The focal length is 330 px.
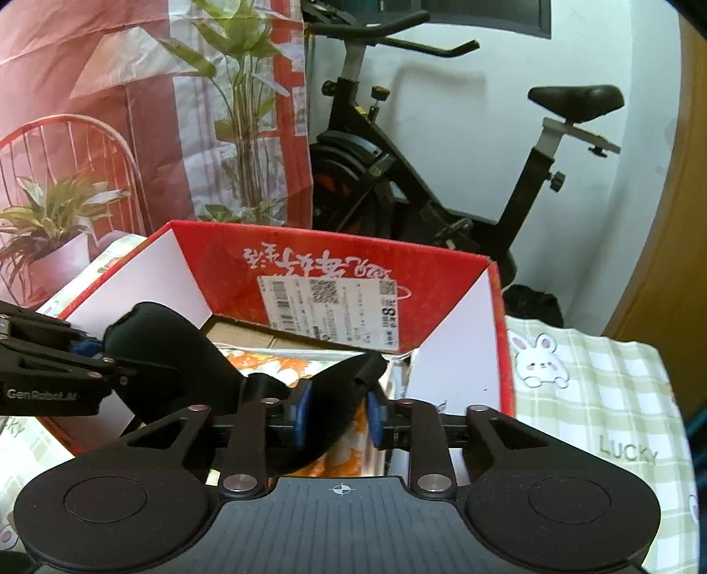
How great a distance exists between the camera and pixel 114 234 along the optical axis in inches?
21.53

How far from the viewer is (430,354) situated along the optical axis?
0.261m

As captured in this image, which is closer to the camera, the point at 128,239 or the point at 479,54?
the point at 128,239

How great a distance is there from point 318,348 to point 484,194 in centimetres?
97.5

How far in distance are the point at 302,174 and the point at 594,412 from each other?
0.911 meters

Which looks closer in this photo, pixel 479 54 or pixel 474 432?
pixel 474 432

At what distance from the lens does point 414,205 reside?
3.018 ft

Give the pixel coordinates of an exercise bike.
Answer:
[398,168]

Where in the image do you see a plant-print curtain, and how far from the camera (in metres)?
(133, 111), 0.458 metres

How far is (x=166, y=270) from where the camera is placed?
0.292 m

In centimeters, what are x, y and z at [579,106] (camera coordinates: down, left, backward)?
(-42.6, -50.6, -45.2)

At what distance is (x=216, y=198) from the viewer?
73.1cm

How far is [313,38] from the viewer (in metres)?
0.816

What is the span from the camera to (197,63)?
0.509 meters

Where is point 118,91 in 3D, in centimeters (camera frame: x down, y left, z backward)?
(-41.0, 41.9, -40.8)

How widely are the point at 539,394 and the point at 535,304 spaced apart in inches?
35.07

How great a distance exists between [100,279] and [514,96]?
44.84 inches

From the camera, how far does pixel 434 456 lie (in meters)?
0.065

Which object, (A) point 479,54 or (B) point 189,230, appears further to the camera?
(A) point 479,54

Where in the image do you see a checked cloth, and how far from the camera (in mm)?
[597,398], 263 mm
